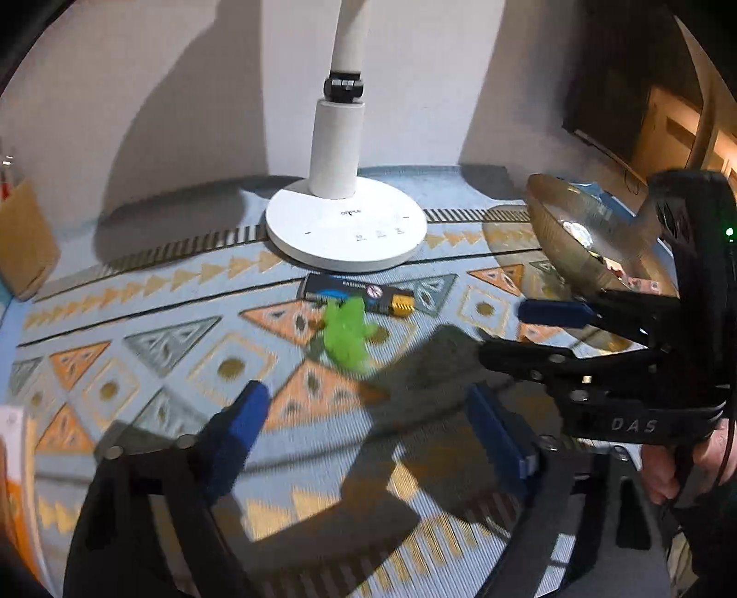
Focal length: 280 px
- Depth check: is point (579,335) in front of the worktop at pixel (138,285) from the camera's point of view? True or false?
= false
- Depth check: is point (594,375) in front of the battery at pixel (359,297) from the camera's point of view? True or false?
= true
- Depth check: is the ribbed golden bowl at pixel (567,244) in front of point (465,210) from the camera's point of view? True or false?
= true
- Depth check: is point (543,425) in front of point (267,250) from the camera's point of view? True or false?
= true
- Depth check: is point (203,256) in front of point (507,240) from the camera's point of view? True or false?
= true
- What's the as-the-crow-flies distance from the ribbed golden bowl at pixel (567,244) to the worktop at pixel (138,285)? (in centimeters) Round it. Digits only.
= 39
